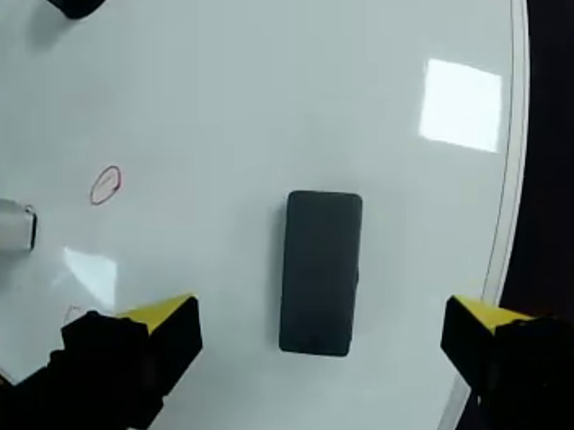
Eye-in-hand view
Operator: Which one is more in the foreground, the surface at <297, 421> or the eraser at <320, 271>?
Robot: eraser at <320, 271>
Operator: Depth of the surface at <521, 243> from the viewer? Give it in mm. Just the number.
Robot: 232
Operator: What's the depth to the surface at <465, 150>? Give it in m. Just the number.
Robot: 0.24
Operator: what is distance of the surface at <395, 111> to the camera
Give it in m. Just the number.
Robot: 0.24
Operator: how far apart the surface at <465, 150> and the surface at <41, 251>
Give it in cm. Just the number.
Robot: 41
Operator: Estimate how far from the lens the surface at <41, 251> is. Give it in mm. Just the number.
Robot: 295
